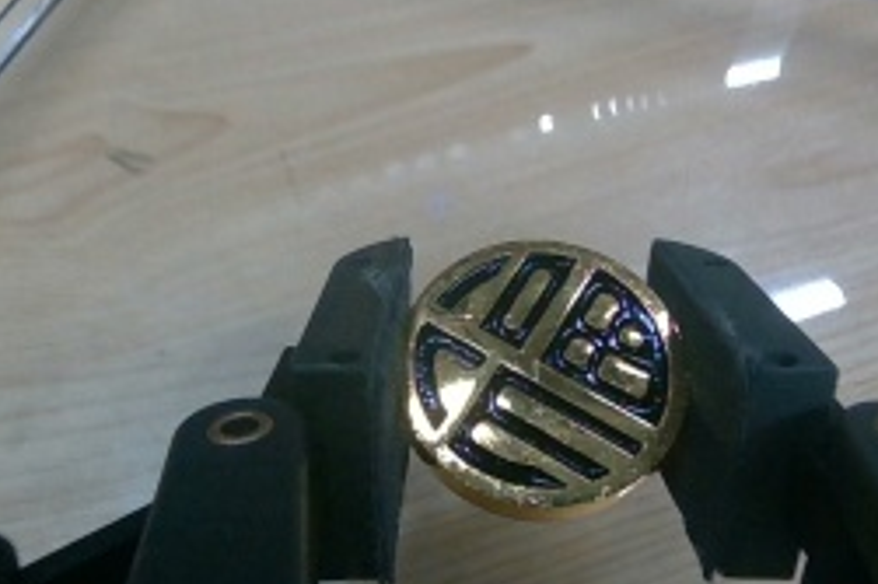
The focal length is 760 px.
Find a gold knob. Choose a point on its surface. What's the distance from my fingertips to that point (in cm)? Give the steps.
Where the fingertips would meet: pixel (523, 330), depth ≈ 11.4 cm
Gold knob: pixel (543, 368), depth ≈ 8.7 cm
Ahead = object depth − fingertip depth = 8.7 − 11.4 = -2.7 cm
Right of the fingertips ≈ 0.0 cm
Down from the fingertips ≈ 0.3 cm
Total distance = √(ahead² + right² + down²) = √((-2.7)² + 0.0² + 0.3²) = 2.7 cm
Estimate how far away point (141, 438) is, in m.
0.131
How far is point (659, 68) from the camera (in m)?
0.180
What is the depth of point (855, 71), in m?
0.182
